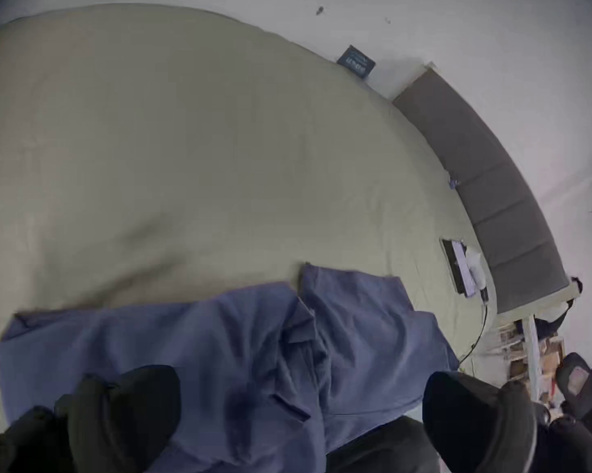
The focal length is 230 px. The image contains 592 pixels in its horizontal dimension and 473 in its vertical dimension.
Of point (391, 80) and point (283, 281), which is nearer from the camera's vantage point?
point (283, 281)

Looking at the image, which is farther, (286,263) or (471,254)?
(471,254)

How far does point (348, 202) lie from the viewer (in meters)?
0.32

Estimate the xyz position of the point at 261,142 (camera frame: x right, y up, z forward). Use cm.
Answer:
(-4.4, 12.0, 27.7)

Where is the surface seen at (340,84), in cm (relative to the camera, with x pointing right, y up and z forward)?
(13.6, 49.5, 64.1)

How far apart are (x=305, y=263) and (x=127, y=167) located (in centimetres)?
19.5

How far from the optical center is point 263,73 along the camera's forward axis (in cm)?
39.0

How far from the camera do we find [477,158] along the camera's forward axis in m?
0.67

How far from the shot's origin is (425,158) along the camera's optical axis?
707 millimetres

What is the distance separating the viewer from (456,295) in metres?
0.43

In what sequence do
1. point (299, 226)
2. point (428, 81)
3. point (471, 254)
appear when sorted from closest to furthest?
point (299, 226) → point (471, 254) → point (428, 81)

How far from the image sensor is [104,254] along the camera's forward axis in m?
0.13

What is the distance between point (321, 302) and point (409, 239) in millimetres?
270

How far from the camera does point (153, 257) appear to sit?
0.15m

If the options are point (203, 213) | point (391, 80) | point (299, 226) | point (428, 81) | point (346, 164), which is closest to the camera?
point (203, 213)

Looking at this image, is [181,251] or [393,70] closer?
[181,251]

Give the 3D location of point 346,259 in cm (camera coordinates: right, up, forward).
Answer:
(6.0, -2.7, 26.8)

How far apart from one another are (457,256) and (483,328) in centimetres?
23.7

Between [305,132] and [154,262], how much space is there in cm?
29.9

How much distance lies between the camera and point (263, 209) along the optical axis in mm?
231

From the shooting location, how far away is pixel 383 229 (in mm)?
349

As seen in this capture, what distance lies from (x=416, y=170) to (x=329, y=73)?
0.43 m
